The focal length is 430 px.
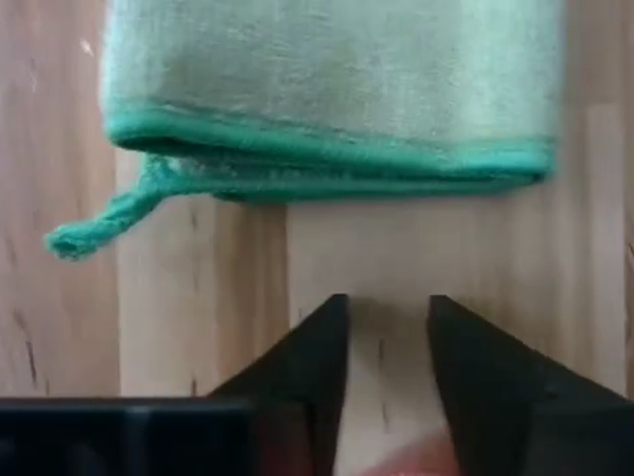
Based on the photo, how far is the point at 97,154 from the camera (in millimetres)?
116

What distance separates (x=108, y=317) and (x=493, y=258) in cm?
10.1

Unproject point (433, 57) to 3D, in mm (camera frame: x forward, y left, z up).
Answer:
(91, -25, 39)

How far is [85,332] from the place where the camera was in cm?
11.6

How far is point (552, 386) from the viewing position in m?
0.058

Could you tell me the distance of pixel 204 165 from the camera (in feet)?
0.302

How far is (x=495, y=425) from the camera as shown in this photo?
2.54 inches

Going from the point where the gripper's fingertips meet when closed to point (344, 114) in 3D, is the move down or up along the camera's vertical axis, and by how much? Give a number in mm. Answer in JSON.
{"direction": "up", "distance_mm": 46}

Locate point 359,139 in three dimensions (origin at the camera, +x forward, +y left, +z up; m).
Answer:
(0.089, -0.009, 0.020)

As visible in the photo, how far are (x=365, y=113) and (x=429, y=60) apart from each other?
19 mm

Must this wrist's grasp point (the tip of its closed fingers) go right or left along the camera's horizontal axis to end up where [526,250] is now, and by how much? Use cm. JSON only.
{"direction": "right", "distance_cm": 3.4}

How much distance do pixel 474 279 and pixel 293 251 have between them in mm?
47

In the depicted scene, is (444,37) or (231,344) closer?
(444,37)

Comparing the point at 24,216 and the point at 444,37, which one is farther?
the point at 24,216

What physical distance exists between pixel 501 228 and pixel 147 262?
0.092 meters

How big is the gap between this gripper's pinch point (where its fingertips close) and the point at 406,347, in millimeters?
9

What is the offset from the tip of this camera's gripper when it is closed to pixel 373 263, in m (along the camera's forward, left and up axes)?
(0.002, 0.006, 0.013)

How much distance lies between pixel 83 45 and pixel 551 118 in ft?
0.382

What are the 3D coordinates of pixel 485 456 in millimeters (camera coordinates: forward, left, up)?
(69, -28, -37)

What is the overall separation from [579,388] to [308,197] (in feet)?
0.230

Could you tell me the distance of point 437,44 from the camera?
91 millimetres

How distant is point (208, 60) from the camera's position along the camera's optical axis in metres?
0.082

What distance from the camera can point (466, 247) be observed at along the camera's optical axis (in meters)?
0.108

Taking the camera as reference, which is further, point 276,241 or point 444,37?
point 276,241

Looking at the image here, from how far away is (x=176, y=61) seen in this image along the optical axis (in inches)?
3.18
